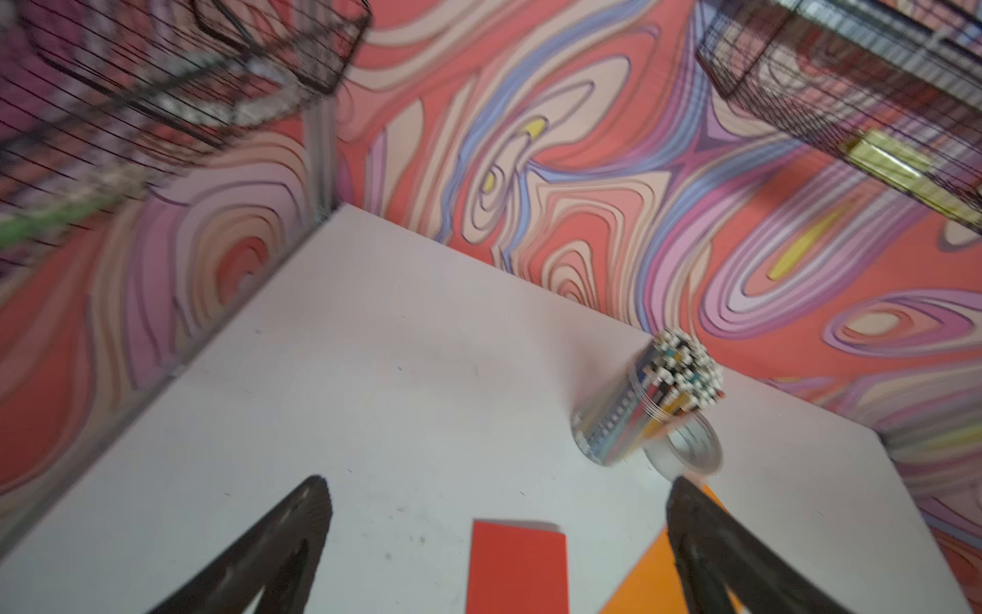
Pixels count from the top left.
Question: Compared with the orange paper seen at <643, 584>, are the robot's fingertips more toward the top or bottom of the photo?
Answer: Top

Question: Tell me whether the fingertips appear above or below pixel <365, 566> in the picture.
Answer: Above

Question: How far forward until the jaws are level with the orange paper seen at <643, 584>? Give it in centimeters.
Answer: Approximately 14.3cm

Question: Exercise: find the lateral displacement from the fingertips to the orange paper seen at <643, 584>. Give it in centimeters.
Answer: 16.8cm to the right

